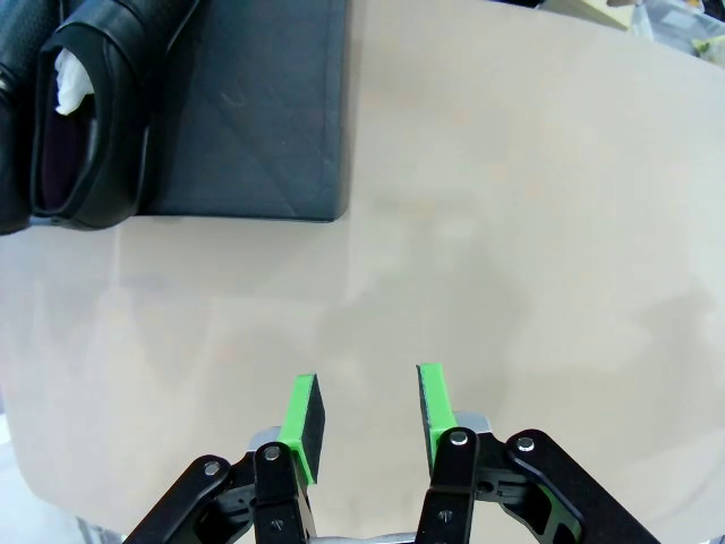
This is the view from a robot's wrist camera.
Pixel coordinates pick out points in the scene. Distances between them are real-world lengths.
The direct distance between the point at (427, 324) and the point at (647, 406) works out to 24.4 cm.
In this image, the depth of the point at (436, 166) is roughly 32.5 cm.
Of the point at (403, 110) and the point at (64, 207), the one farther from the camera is the point at (403, 110).
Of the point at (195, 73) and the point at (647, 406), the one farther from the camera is the point at (647, 406).
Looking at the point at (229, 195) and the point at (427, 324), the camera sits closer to the point at (229, 195).
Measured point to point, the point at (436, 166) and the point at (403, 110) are 5.5 cm apart.
